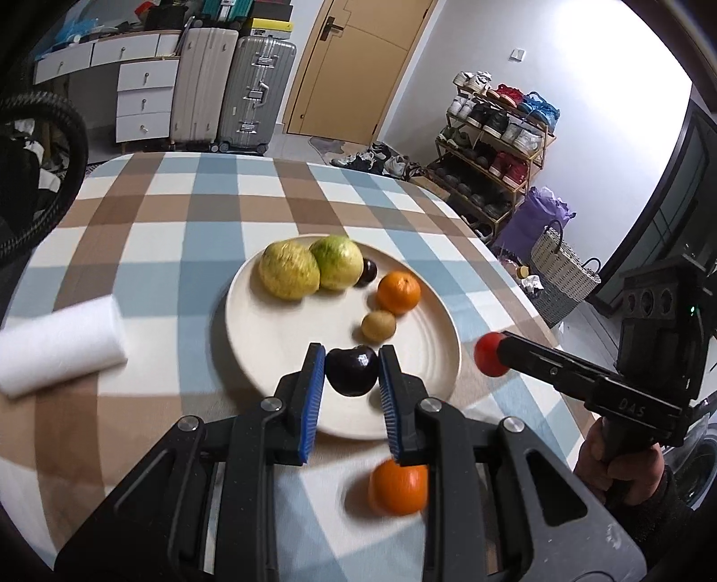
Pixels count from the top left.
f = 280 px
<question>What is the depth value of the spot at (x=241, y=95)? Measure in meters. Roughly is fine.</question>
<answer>The z-distance from the camera to the spot at (x=241, y=95) is 1.35m.</answer>
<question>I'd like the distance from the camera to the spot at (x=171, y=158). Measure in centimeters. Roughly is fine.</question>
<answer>The camera sees the spot at (x=171, y=158) at a depth of 40cm.</answer>
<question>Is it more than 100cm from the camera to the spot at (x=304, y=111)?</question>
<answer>yes</answer>
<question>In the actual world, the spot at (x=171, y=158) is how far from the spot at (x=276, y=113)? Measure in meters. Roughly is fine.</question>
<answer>As the crow flies, the spot at (x=171, y=158) to the spot at (x=276, y=113) is 1.46m.</answer>
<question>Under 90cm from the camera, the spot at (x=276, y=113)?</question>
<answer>no</answer>
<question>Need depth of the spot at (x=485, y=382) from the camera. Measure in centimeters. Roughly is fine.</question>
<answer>The spot at (x=485, y=382) sits 29cm from the camera.</answer>
